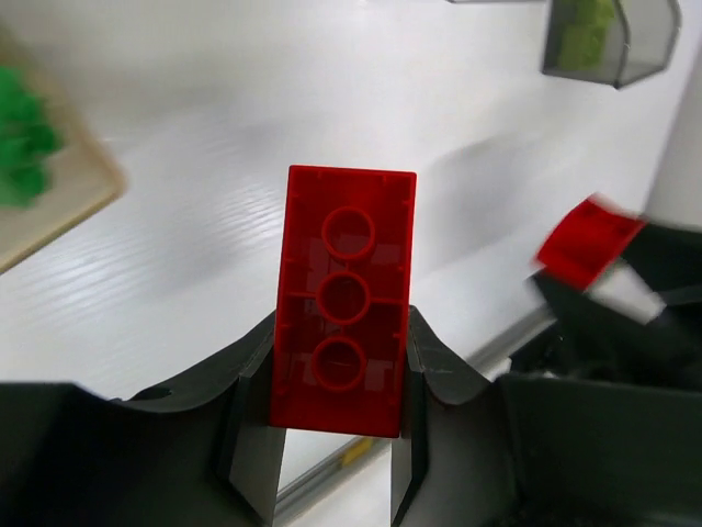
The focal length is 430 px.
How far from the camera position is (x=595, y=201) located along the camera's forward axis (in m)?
0.248

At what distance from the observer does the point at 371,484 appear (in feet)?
1.511

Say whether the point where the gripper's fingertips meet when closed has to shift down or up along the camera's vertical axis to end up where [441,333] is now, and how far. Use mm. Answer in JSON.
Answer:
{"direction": "down", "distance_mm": 48}

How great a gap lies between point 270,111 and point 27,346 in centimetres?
16.3

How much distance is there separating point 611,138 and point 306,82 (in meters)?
0.405

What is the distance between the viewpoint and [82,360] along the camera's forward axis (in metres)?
0.217

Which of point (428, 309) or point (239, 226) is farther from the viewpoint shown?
point (428, 309)

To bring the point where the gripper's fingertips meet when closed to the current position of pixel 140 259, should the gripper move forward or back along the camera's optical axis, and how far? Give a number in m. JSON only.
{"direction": "forward", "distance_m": 0.065}

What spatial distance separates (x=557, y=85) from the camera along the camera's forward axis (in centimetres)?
37.2

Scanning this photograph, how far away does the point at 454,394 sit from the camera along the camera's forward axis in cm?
7.2

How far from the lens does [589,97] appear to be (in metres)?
0.414

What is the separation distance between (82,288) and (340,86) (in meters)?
0.171

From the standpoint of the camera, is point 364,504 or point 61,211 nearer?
point 61,211

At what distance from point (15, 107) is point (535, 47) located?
13.54 inches

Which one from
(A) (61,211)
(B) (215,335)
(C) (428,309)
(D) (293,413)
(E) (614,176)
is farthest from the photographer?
(E) (614,176)

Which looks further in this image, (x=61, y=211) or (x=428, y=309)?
(x=428, y=309)

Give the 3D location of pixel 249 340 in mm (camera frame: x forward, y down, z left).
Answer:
(112, 19, 26)

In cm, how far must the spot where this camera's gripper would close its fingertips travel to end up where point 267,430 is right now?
5.0

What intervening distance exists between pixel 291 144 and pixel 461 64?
14.0cm

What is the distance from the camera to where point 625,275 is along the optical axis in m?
0.691

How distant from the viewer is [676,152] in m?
0.627

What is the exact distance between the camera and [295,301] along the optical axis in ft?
0.359

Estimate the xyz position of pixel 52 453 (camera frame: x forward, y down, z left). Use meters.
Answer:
(0.042, 0.018, 0.029)

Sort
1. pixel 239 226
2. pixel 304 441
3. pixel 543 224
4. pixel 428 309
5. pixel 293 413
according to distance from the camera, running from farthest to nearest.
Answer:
pixel 543 224, pixel 428 309, pixel 304 441, pixel 239 226, pixel 293 413

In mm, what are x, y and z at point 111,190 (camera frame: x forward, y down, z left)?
(135, -24, 76)

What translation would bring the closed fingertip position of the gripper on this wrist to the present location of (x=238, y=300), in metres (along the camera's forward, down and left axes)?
(0.112, 0.003, 0.062)

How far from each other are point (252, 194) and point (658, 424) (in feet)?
0.742
